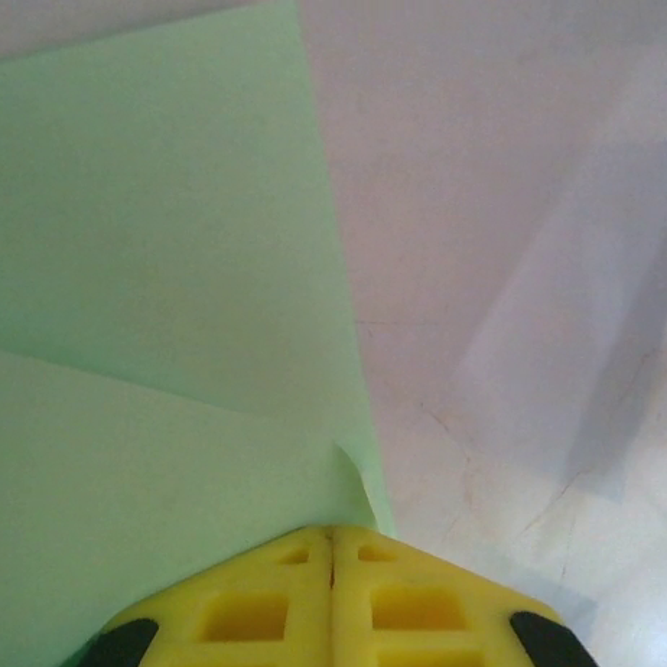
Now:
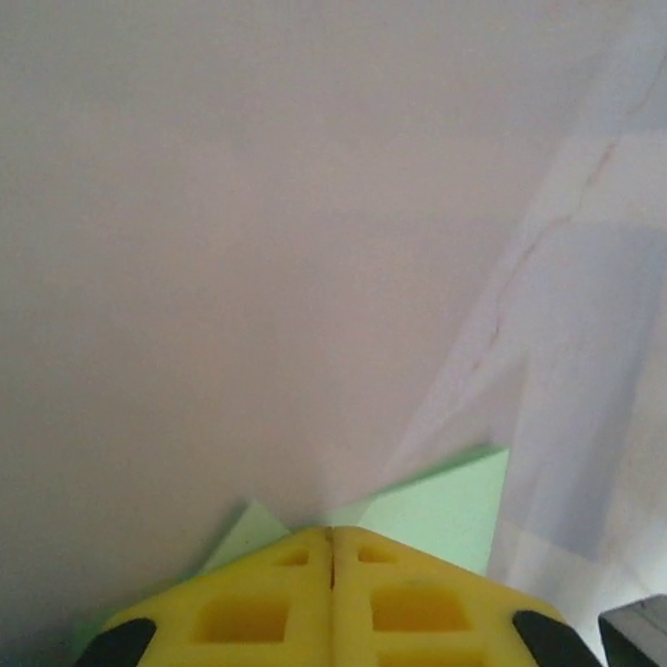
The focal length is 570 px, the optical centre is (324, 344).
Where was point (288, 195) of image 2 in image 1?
out of view
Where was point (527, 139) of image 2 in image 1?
out of view
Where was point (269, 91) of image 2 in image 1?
out of view
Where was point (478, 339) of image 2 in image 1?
out of view
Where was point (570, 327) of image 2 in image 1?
out of view
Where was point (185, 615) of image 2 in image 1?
on the gripper
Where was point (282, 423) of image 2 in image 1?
out of view
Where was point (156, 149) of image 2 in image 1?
out of view
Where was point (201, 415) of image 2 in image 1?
out of view
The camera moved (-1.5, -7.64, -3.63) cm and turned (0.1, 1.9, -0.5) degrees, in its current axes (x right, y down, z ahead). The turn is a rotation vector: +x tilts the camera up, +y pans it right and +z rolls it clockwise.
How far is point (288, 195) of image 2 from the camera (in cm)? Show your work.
Match in image 1: out of view, so can't triangulate
Estimated depth ≈ 7.3 cm
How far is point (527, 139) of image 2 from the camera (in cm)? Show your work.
Match in image 1: out of view, so can't triangulate
Estimated depth ≈ 11.4 cm
